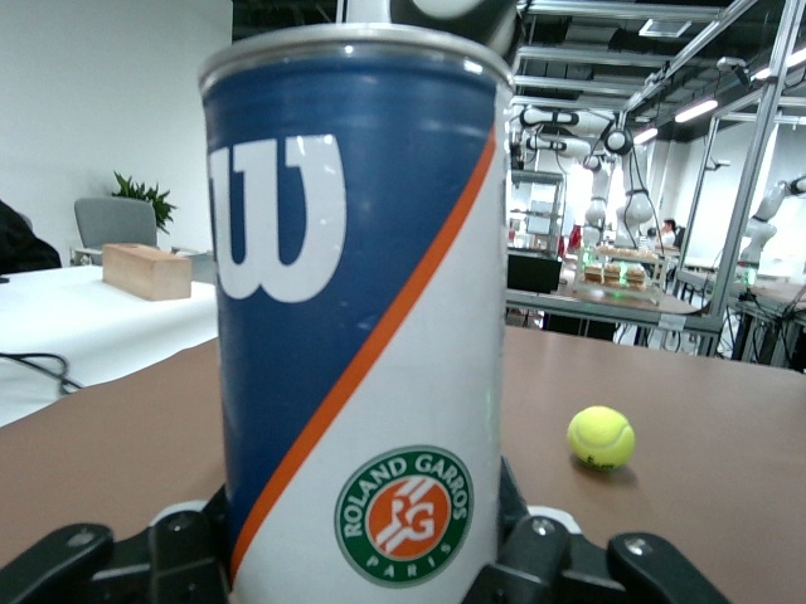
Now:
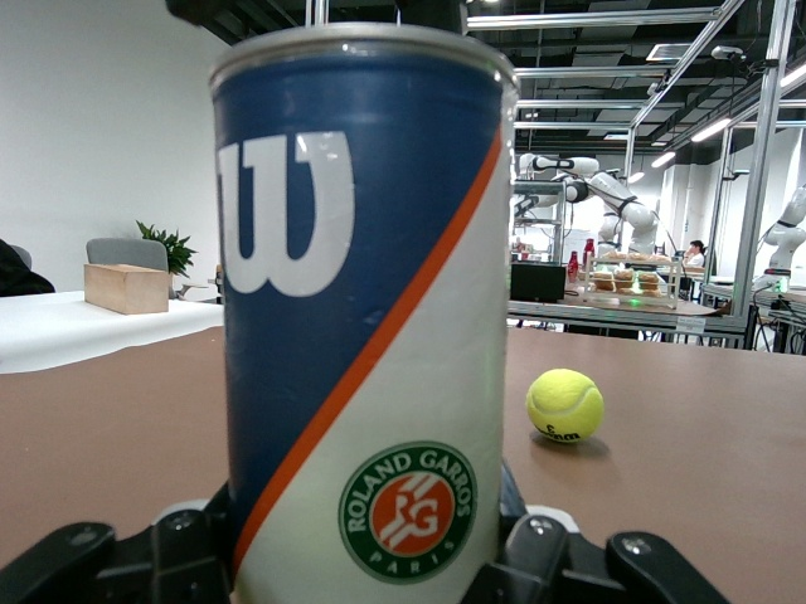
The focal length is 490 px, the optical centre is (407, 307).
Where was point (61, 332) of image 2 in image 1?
[104, 326]
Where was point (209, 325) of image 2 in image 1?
hidden
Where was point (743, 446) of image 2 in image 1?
[739, 473]
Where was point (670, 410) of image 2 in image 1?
[675, 433]
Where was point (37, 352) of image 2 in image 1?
[98, 354]
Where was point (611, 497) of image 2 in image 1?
[647, 526]
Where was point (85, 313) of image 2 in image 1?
[109, 297]
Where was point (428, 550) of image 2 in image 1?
moved
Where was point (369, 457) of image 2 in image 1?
moved
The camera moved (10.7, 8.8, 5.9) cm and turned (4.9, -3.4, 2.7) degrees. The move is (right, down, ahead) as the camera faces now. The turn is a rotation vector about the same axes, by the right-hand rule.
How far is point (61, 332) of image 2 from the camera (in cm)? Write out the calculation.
In image 1: (104, 326)
Lens distortion: small
Corrected for the turn = (104, 326) rotated by (-4.9, 3.4, -2.7) degrees = (143, 380)
Disparity in x = 143 - 61 = 82 px
Pixels from centre = 143 - 407 = -264 px
Depth = (focal length × move right - pixels from centre × move ahead) / disparity = (490 × 10.7 - (-264) × 5.9) / 82 = (5243 - (-1557.6)) / 82 = 6800.6 / 82 = 82.9 cm
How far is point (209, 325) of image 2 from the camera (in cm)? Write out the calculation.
In image 1: hidden, so can't triangulate
Depth ≈ 95.3 cm
